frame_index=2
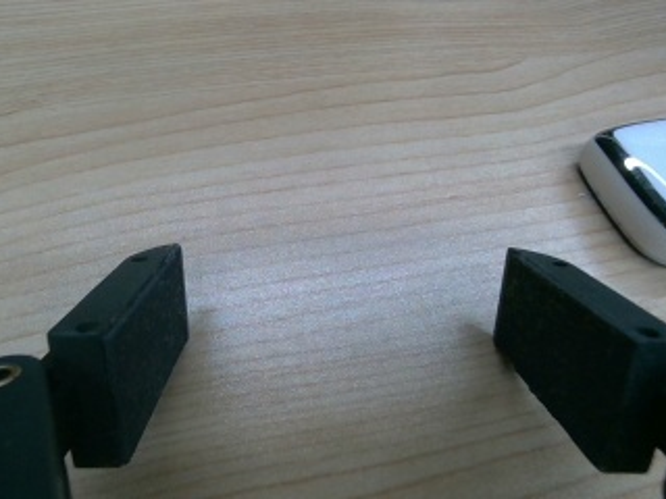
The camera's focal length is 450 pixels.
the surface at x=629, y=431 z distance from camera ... 0.07 metres.
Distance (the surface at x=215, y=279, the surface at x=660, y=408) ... 0.09 metres.
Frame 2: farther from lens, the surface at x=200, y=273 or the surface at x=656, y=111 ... The surface at x=656, y=111.
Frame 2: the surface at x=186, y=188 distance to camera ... 0.12 metres.
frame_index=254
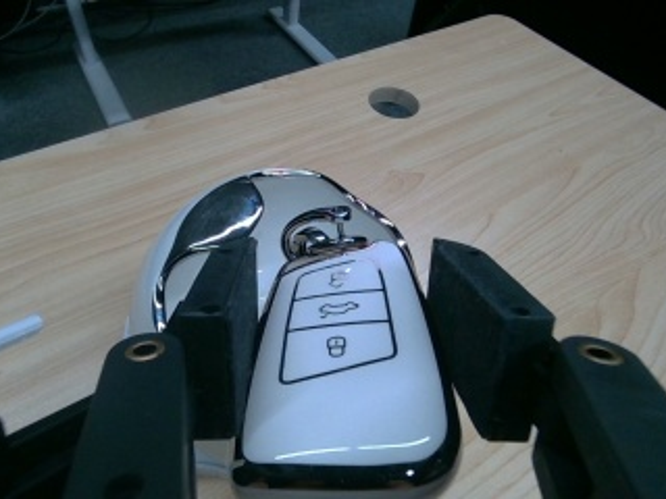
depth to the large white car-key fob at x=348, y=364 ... 0.09 metres.
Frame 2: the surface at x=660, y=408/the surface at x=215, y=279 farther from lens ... The surface at x=215, y=279.
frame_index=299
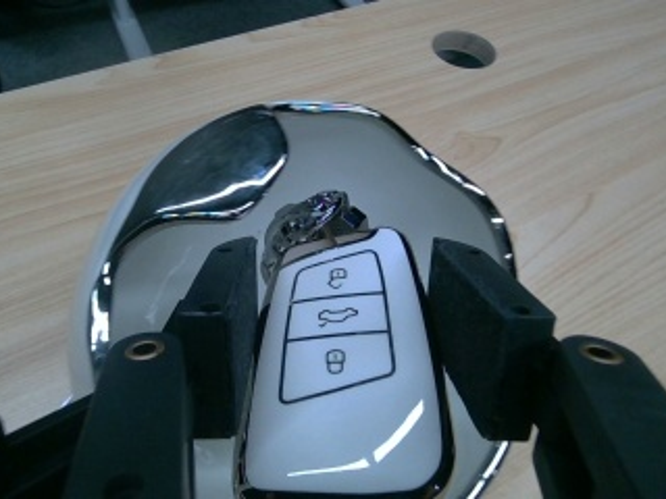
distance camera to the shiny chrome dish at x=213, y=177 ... 0.10 metres.
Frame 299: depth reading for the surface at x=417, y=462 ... 0.08 metres.
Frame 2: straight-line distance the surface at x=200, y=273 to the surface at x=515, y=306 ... 0.07 metres.
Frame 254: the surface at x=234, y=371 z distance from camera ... 0.08 metres.
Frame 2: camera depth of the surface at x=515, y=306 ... 0.09 metres.
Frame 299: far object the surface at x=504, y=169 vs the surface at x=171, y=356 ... The surface at x=504, y=169.
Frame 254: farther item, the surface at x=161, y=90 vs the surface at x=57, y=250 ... The surface at x=161, y=90.
